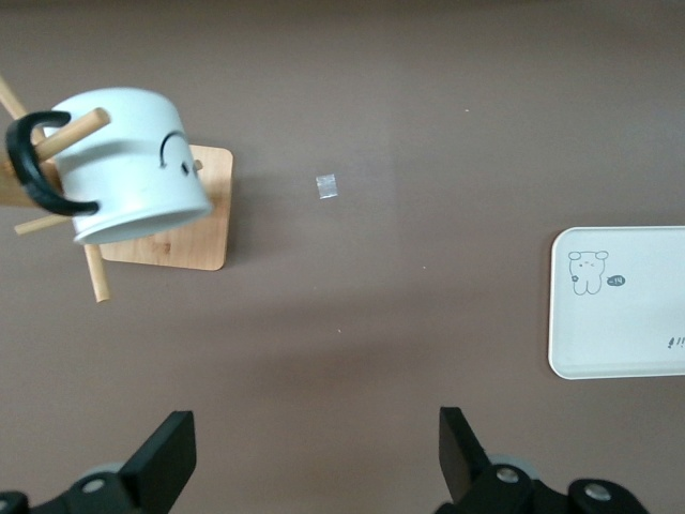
Seen from the wrist camera, the cup is offset from the fingertips by 127 mm to the left.
In the end effector frame, the vertical misalignment between the approach axis and the cup is 101 mm up.
The move that takes the tool tip to the black loop handle, in its own frame, is 162 mm to the left, 98 mm up and 73 mm forward.
In the gripper's forward direction, the gap from the tips to the cup measures 109 mm.
